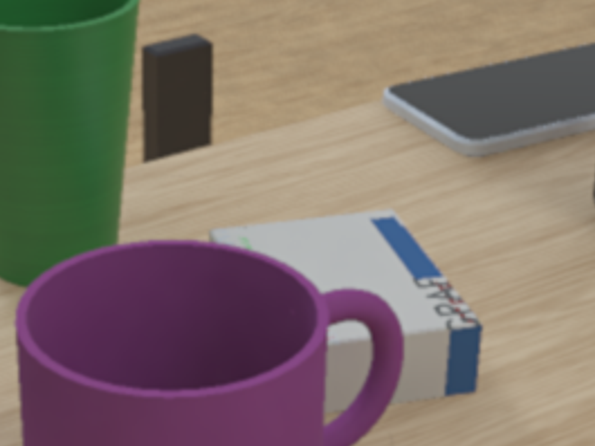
Measured from the camera, the farther of the spot at (245, 314) and the spot at (575, 115) is the spot at (575, 115).
The range from the camera to the spot at (389, 256) is 601 millimetres.
In this image, the spot at (52, 72) is behind the spot at (200, 330) by roughly 76 millimetres.
In terms of distance to the camera, between the spot at (207, 323) and the spot at (481, 146) the larger belongs to the spot at (481, 146).
The real-world distance between the spot at (389, 256) and the spot at (481, 146) is approximately 157 millimetres.
